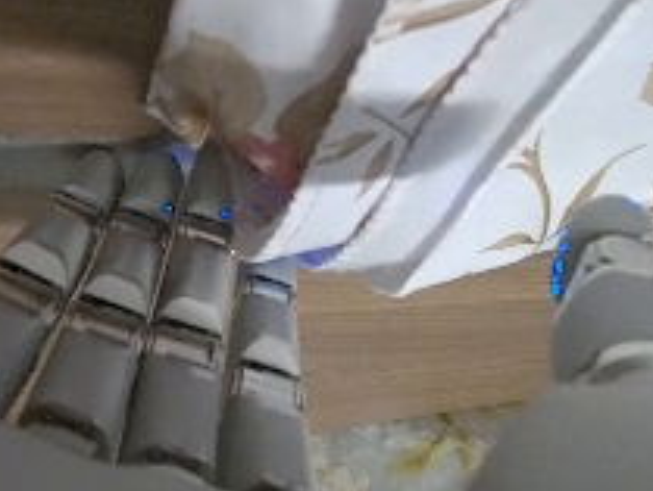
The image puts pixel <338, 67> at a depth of 0.13 m.
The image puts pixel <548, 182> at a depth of 0.20 m.
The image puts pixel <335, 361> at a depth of 0.37 m.
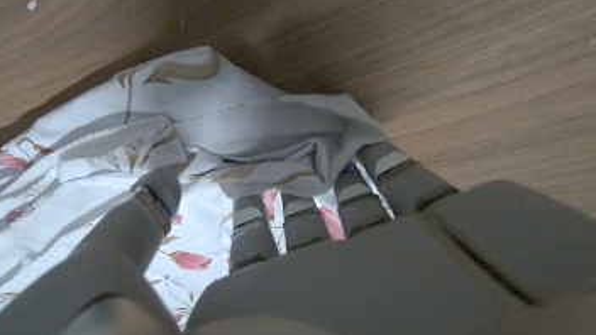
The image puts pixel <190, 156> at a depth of 0.14 m.
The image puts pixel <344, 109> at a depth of 0.14 m.
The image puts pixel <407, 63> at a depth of 0.14 m.
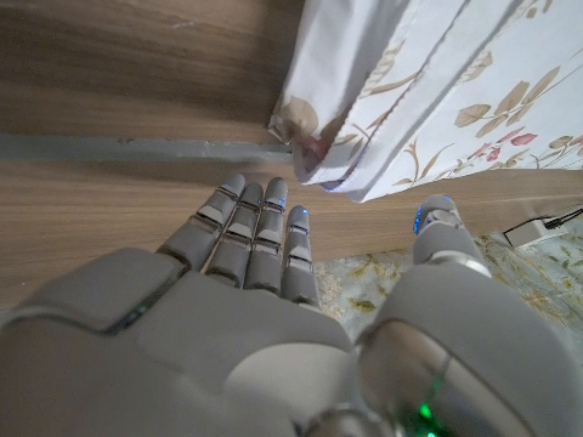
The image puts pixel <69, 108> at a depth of 0.13 m.
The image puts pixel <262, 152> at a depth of 0.20 m.
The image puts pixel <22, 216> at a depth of 0.18 m.
